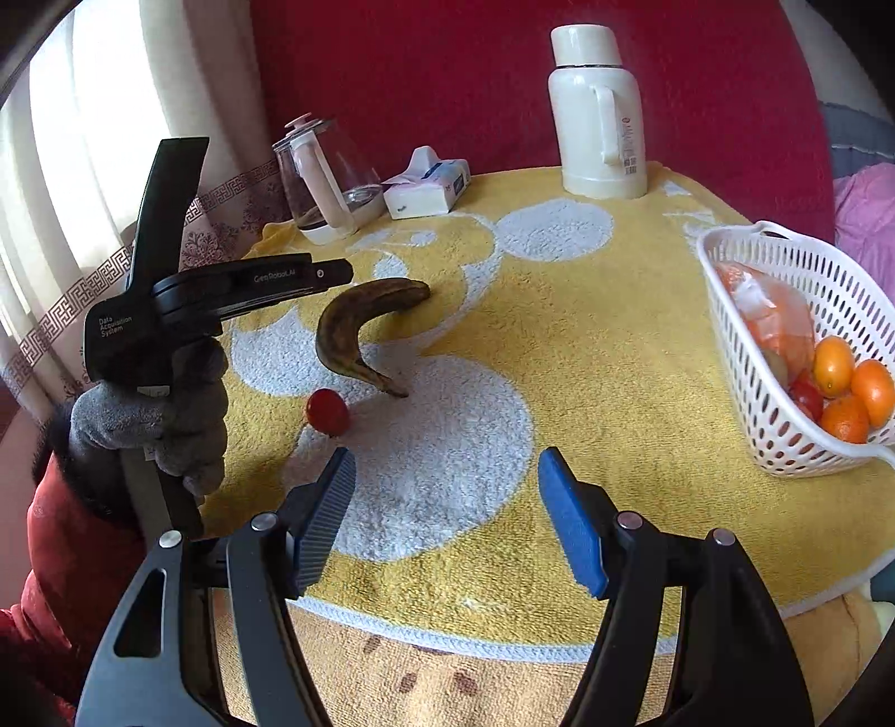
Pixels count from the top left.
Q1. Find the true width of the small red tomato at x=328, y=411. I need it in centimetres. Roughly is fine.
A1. 3 centimetres.

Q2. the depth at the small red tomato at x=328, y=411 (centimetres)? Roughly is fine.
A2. 20 centimetres.

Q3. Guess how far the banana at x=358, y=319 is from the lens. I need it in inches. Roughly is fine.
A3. 9 inches.

